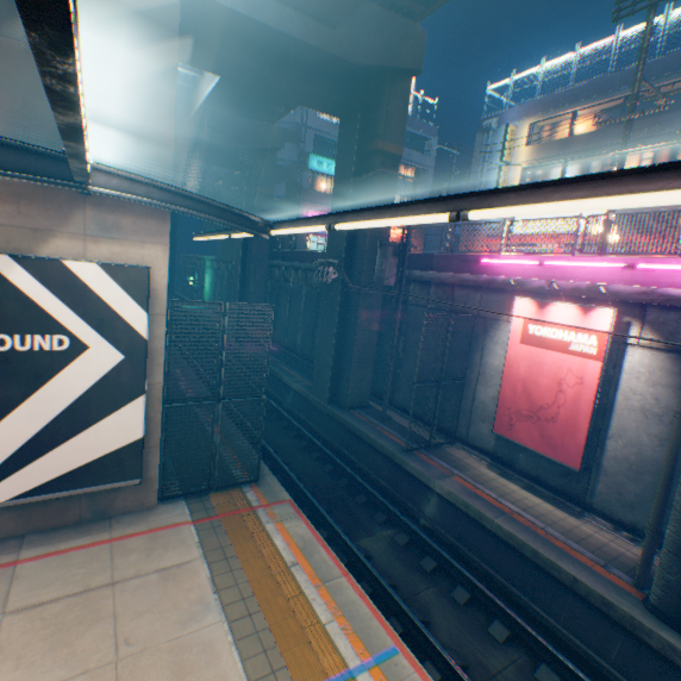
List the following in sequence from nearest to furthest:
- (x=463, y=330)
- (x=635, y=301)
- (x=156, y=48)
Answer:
(x=156, y=48)
(x=635, y=301)
(x=463, y=330)

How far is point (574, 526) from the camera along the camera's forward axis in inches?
406

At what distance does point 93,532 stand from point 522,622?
9047 millimetres

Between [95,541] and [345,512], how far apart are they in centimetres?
661

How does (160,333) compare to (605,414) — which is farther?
(605,414)

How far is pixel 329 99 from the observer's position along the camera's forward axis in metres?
14.5

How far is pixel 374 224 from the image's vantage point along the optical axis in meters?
4.59

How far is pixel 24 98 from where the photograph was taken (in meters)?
6.14

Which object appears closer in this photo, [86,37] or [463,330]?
[86,37]

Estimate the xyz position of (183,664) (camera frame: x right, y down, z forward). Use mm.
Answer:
(-2271, 4671, 5567)

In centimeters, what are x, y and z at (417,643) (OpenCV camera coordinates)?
(150, 600, 783)

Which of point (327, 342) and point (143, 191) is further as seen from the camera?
point (327, 342)

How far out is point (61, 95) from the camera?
2.35 m

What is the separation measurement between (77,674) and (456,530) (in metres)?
8.94

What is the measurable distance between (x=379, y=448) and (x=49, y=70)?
534 inches

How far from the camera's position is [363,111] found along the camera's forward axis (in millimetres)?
15212

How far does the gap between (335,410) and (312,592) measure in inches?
379

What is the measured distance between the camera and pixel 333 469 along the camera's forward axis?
45.8 ft

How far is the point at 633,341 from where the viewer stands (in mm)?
9922

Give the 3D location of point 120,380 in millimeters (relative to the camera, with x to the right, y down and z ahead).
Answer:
(-4183, 749, 7103)

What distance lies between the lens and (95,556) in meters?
7.22

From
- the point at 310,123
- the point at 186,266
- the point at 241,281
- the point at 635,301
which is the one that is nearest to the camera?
the point at 635,301

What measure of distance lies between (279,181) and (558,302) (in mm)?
27873
